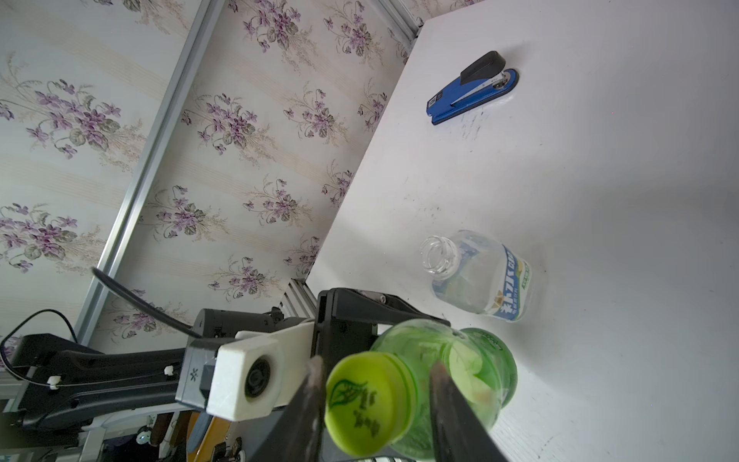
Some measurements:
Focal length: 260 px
- What's the depth to the cap at (x=368, y=404)?
Options: 0.09 m | 0.06 m
- 0.09 m
